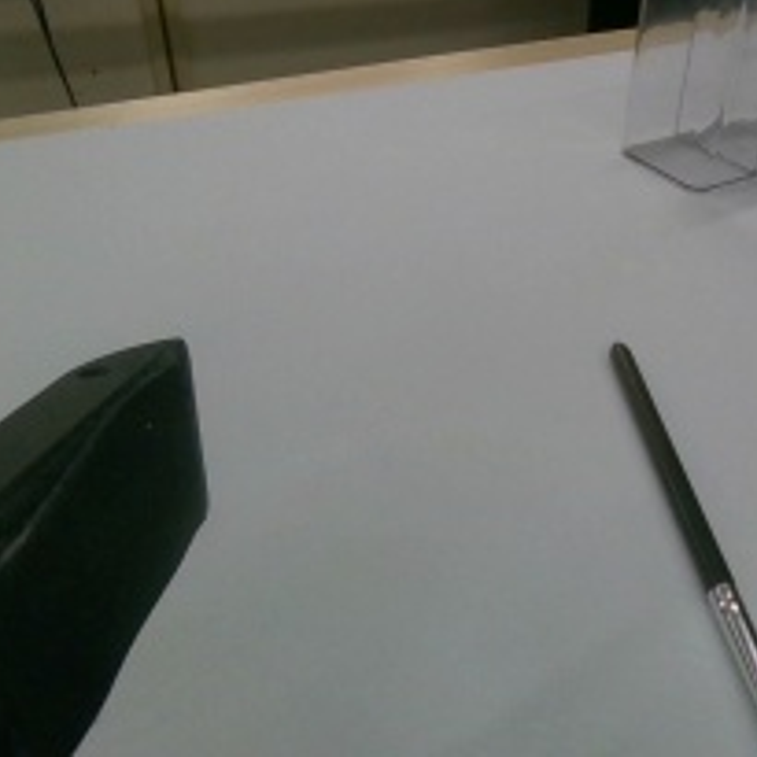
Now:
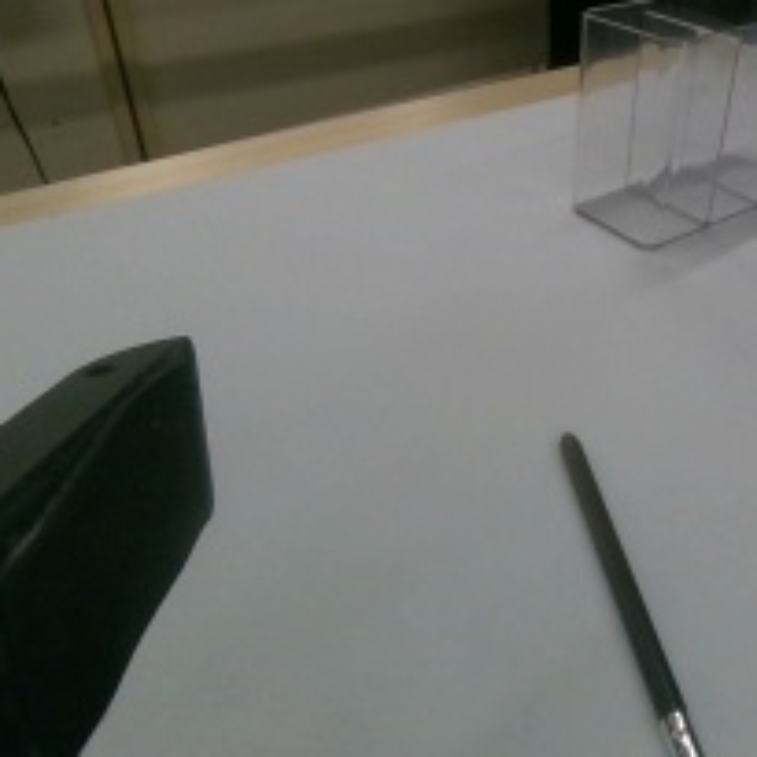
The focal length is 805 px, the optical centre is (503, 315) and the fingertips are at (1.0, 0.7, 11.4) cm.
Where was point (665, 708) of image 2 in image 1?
[713, 579]
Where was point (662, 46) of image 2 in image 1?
[720, 9]
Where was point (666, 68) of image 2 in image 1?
[722, 31]
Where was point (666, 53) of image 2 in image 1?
[723, 18]
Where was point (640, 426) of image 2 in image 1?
[690, 345]
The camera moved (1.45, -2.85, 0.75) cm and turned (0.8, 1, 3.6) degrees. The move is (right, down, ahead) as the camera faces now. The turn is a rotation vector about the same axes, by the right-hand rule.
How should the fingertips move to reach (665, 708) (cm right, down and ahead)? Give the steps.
In image 1: (713, 579)
Lens distortion: small
With the camera's turn undone = (713, 579) rotated by (-0.8, -1, -3.6) degrees = (715, 577)
Disparity in y = 577 - 708 = -131 px
Pixels from centre = 577 - 315 = 262 px
Depth = (focal length * move down - pixels from centre * move ahead) / disparity = (805 * (-2.85) - 262 * 0.75) / (-131) = (-2294.25 - 196.5) / (-131) = -2490.75 / (-131) = 19.0 cm
Right of the camera = (x - centre x) * depth / focal length = (665 - 503) * 19.0 / 805 = 3.8 cm
Down from the camera = (y - centre y) * depth / focal length = (708 - 315) * 19.0 / 805 = 9.3 cm
From the fingertips = (right, down, depth) - fingertips = (3.8, 9.3, 19.0) - (1.0, 0.7, 11.4) = (2.8, 8.6, 7.6) cm
Between the fingers? no
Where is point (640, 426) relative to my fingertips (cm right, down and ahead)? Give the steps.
In image 1: (690, 345)
Lens distortion: small
With the camera's turn undone = (690, 345) rotated by (-0.8, -1, -3.6) degrees = (677, 345)
Disparity in y = 345 - 426 = -81 px
Pixels from centre = 345 - 315 = 30 px
Depth = (focal length * move down - pixels from centre * move ahead) / disparity = (805 * (-2.85) - 30 * 0.75) / (-81) = (-2294.25 - 22.5) / (-81) = -2316.75 / (-81) = 28.6 cm
Right of the camera = (x - centre x) * depth / focal length = (640 - 503) * 28.6 / 805 = 4.9 cm
Down from the camera = (y - centre y) * depth / focal length = (426 - 315) * 28.6 / 805 = 3.9 cm
From the fingertips = (right, down, depth) - fingertips = (4.9, 3.9, 28.6) - (1.0, 0.7, 11.4) = (3.9, 3.2, 17.2) cm
Between the fingers? no
